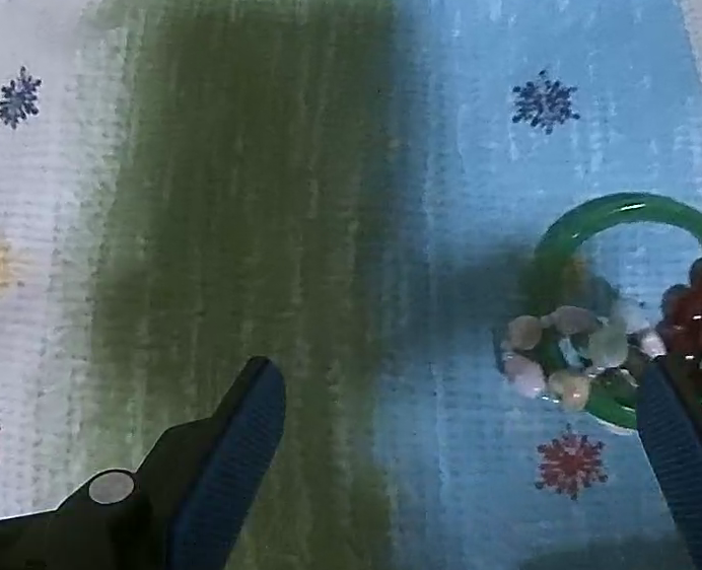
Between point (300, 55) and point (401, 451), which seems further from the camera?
point (300, 55)

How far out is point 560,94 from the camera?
19.2cm

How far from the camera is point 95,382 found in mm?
174

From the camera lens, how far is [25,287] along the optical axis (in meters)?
0.182

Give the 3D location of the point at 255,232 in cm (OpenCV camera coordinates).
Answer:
(-2.9, -1.5, 18.5)

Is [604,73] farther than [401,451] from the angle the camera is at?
Yes

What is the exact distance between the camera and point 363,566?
0.161m

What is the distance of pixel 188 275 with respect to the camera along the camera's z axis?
0.596ft

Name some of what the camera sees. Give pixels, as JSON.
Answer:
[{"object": "pale bead bracelet", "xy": [570, 354]}, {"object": "green bangle", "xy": [626, 206]}]

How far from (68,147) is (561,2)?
181 millimetres

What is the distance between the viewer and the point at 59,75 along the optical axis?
19.8cm

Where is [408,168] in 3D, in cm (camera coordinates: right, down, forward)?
(1.7, -3.6, 18.9)

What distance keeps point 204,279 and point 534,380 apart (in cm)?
9.9

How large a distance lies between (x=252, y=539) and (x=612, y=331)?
0.116 m

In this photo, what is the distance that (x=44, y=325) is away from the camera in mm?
179

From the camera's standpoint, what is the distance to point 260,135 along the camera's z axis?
0.192 metres

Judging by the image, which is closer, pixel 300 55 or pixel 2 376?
pixel 2 376

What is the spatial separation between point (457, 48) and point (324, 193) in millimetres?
68
